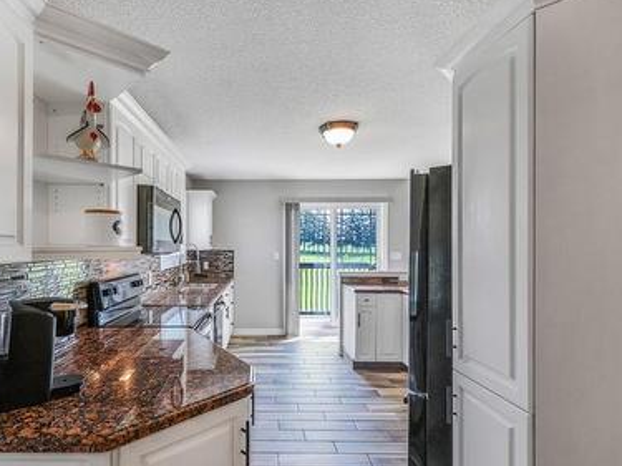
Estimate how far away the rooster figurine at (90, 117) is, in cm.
176.5
